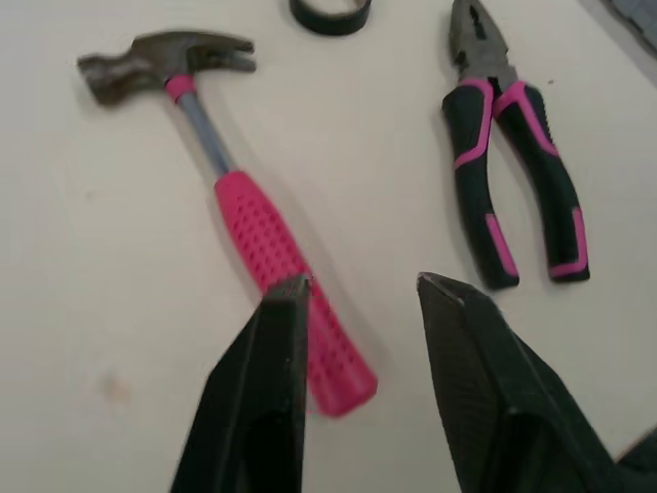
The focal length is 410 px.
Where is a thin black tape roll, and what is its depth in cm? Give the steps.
Location: (330, 25)
Edge pixels: (295, 17), (366, 17)
Size in pixels = 366 - 295 = 71 px
True size ≈ 3.8 cm
Distance = focal length × true size / size in pixels = 410 × 3.8 / 71 = 21.9 cm
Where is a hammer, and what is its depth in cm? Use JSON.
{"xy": [160, 61], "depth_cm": 18.0}
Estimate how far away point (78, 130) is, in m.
0.18
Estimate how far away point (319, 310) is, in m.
0.16
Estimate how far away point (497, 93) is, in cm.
19.5
